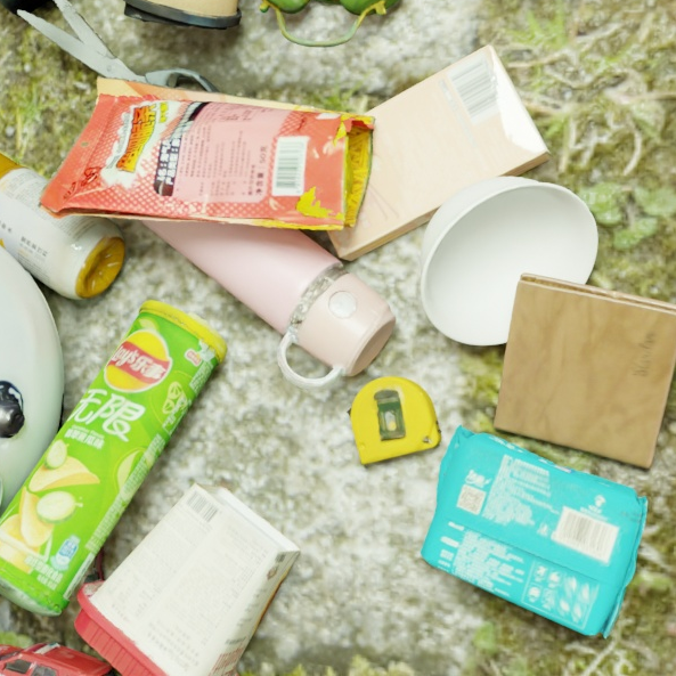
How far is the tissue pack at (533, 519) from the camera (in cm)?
66.4
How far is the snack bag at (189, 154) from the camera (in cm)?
70.2
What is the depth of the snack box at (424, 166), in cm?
71.9
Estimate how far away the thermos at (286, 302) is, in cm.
73.1
